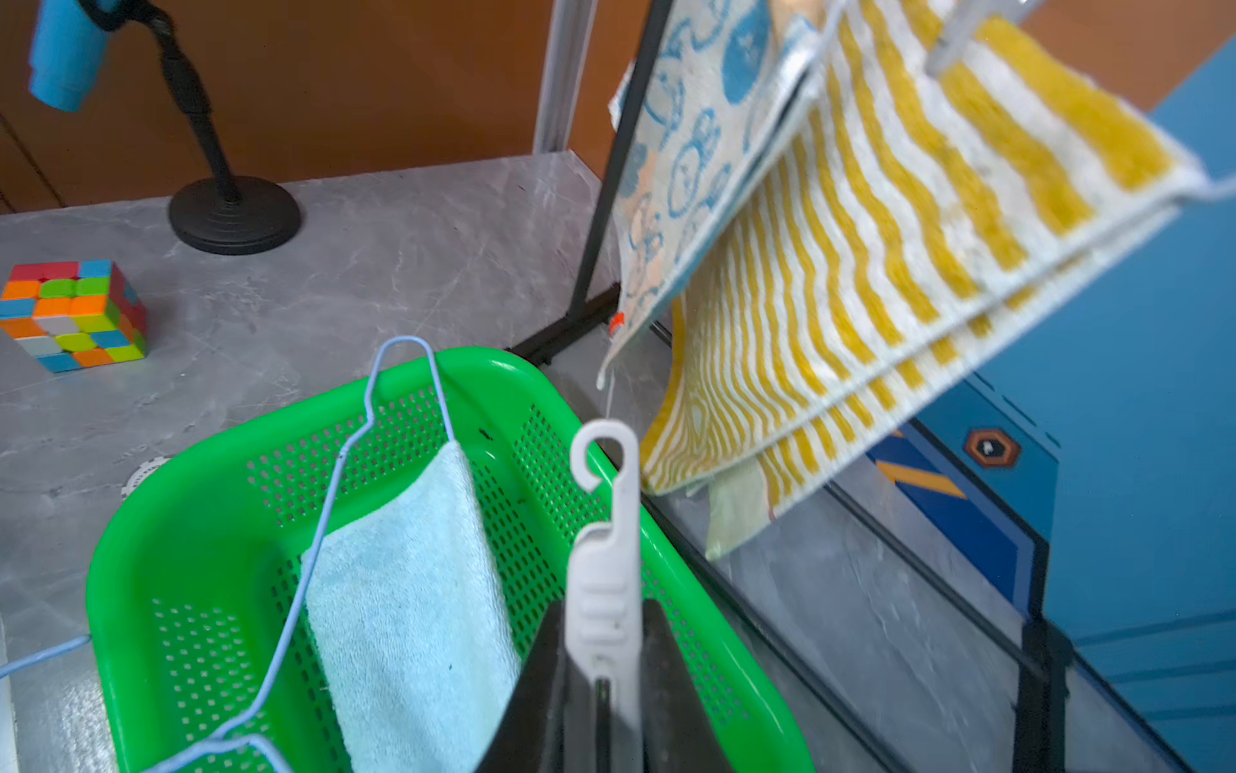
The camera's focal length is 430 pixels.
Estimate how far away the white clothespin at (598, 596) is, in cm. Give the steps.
Real size: about 1.3 cm
Edges: (566, 596), (641, 596)
Size in pixels = 641 - 566 = 75 px
Distance from the camera = focal length * real size / size in pixels = 430 * 1.3 / 75 = 7.5 cm
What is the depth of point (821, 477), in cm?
23.9
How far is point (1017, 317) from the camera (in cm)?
14.7
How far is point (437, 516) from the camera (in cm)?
28.8
